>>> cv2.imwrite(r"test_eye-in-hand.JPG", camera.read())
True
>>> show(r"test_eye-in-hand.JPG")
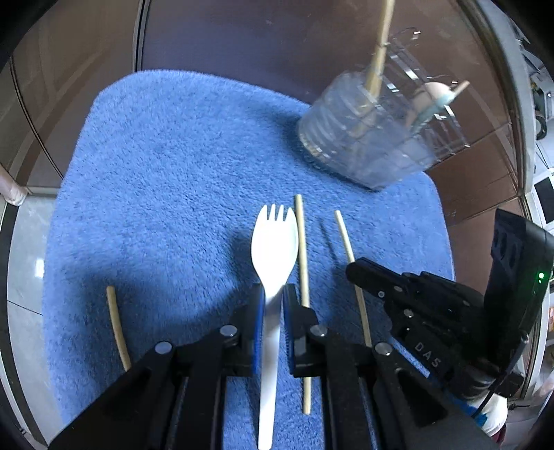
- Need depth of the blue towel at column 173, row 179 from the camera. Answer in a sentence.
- In camera coordinates, the blue towel at column 173, row 179 has a depth of 143 mm.
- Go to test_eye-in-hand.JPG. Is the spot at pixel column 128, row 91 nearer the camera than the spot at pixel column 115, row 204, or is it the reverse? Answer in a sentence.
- Measured from the camera, the closer of the spot at pixel column 128, row 91 and the spot at pixel column 115, row 204 is the spot at pixel column 115, row 204.
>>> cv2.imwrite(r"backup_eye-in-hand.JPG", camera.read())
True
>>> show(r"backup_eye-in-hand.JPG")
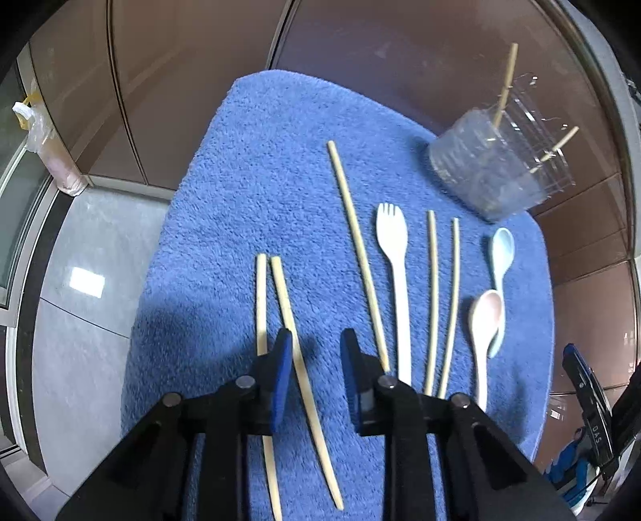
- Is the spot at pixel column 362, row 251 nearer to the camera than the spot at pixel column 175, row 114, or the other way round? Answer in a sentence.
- Comparing how far the spot at pixel column 175, row 114 and the spot at pixel column 362, row 251 are from the camera, the nearer is the spot at pixel column 362, row 251.
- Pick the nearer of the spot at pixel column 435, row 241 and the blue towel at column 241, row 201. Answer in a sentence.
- Of the spot at pixel column 435, row 241 and the blue towel at column 241, row 201, nearest the camera position is the blue towel at column 241, row 201.
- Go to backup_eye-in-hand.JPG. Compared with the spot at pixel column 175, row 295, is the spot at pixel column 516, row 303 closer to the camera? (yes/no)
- no
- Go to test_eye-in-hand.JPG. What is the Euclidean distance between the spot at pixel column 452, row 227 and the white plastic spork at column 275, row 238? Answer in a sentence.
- Taking depth into account, the spot at pixel column 452, row 227 and the white plastic spork at column 275, row 238 are 1013 mm apart.
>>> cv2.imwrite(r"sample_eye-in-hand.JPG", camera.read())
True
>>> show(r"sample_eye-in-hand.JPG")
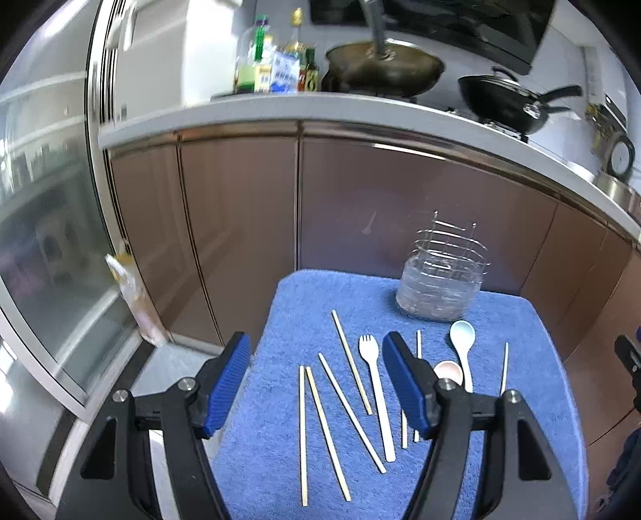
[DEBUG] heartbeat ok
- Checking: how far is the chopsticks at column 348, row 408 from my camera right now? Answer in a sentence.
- The scene depth at the chopsticks at column 348, row 408 is 269 mm.
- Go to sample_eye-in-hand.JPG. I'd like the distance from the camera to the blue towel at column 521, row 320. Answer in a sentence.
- In camera coordinates, the blue towel at column 521, row 320 has a depth of 384 mm.
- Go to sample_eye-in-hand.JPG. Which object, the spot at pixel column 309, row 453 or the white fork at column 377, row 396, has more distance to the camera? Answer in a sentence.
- Checking the spot at pixel column 309, row 453 against the white fork at column 377, row 396, the farther from the camera turns out to be the white fork at column 377, row 396.
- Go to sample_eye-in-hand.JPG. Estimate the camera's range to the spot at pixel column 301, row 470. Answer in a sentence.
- The distance from the camera to the spot at pixel column 301, row 470 is 200 mm.
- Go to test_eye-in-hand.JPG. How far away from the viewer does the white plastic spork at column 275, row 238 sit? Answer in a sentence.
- By my estimate, the white plastic spork at column 275, row 238 is 122 mm from the camera.
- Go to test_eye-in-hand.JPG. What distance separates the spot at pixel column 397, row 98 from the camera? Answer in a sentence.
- The z-distance from the camera to the spot at pixel column 397, row 98 is 132 mm.
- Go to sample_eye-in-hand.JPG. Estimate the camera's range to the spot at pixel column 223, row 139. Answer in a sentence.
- The scene depth at the spot at pixel column 223, row 139 is 382 mm.
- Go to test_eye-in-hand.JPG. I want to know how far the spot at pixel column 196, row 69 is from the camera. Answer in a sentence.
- The spot at pixel column 196, row 69 is at a depth of 182 mm.
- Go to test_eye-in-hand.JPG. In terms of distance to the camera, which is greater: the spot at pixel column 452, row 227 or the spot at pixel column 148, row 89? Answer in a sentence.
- Of the spot at pixel column 452, row 227 and the spot at pixel column 148, row 89, the one with the larger depth is the spot at pixel column 452, row 227.
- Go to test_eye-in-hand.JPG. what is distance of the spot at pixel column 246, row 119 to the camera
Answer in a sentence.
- Along the camera's viewing axis, the spot at pixel column 246, row 119 is 188 mm out.
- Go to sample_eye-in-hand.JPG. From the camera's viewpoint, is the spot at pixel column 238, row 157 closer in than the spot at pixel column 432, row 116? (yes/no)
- no
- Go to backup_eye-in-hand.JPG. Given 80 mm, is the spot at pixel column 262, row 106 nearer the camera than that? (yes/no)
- no
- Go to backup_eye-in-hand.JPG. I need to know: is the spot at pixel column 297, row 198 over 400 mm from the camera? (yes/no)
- no
